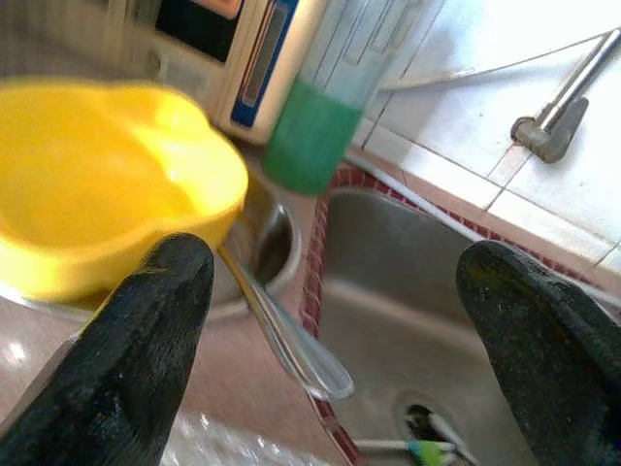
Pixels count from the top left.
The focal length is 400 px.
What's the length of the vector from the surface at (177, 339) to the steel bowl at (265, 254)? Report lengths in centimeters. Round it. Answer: ~15 centimeters
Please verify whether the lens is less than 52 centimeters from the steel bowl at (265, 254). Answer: yes
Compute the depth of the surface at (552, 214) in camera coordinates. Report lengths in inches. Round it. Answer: ~21 inches
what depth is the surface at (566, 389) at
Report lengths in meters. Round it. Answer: ~0.07 meters
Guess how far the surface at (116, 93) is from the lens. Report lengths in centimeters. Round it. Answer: ~20 centimeters
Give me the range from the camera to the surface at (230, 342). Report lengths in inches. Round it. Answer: ~7 inches
